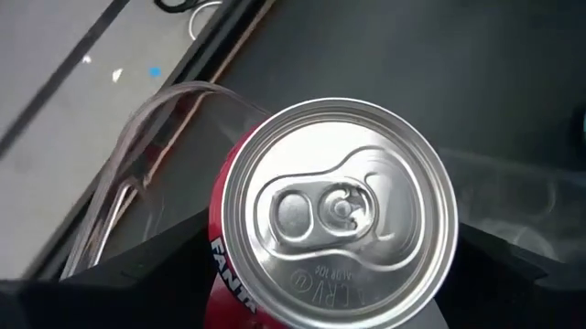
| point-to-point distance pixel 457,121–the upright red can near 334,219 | 18.4 centimeters. |
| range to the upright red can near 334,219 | 6.9 centimeters. |
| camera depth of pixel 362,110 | 6.8 centimeters. |
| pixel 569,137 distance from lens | 20.3 centimeters. |
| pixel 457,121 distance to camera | 21.1 centimeters. |
